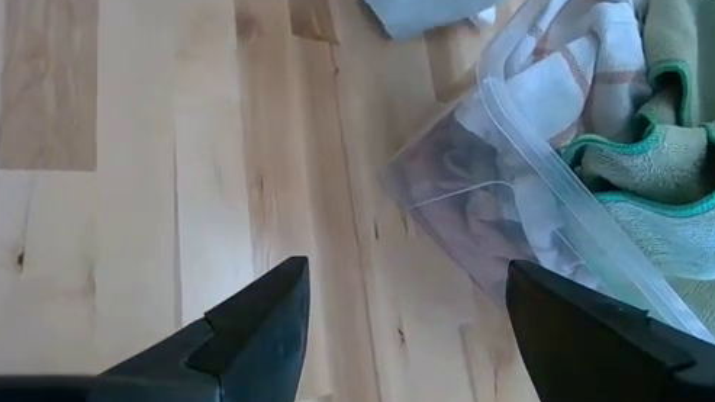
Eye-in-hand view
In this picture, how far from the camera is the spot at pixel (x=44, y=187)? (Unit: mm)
256

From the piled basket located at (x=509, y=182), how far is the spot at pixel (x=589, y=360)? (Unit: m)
0.212

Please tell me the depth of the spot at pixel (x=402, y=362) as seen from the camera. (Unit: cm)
33.1

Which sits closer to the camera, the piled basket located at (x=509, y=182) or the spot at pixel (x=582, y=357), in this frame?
spot at pixel (x=582, y=357)

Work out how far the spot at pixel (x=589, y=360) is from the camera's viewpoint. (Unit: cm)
7.5

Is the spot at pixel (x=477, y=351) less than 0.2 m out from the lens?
No.

